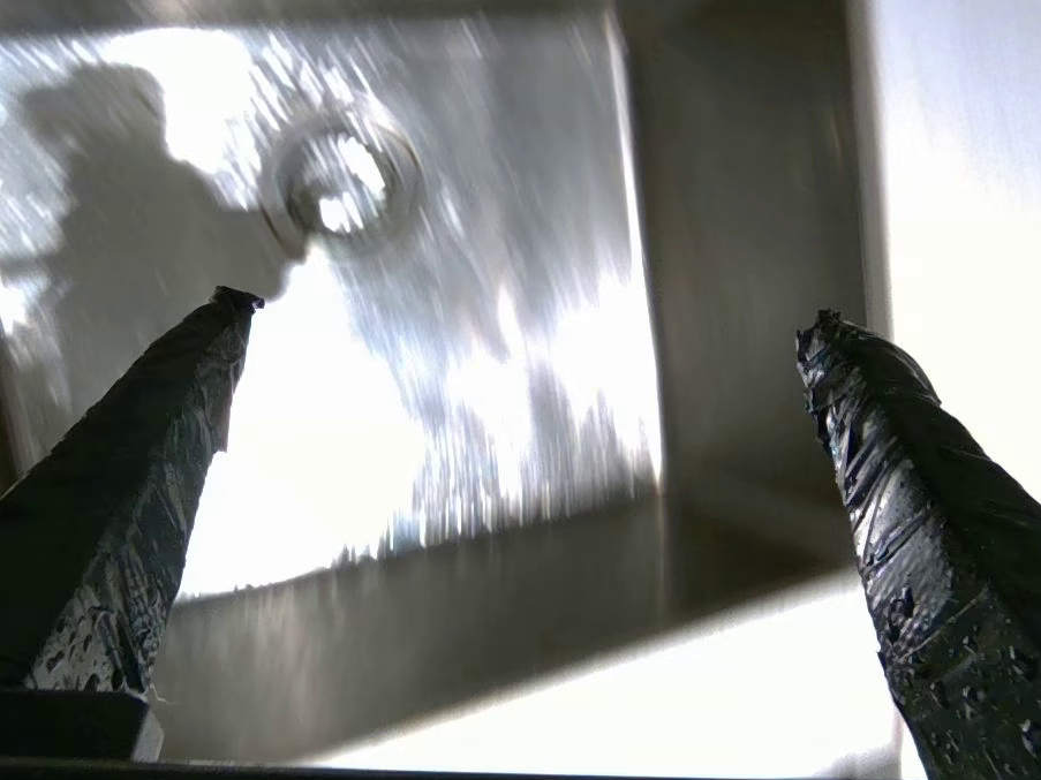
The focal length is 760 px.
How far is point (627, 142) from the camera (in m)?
0.57
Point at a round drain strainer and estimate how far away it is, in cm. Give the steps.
Pixel: (342, 168)
Edges: (268, 178), (416, 186)
Size in pixels = √((416 − 268)² + (186 − 178)²) = 148 px
True size ≈ 10.4 cm
Distance = focal length × true size ÷ size in pixels = 760 × 10.4 ÷ 148 = 53.4 cm
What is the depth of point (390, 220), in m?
0.54
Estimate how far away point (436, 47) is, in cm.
53.5
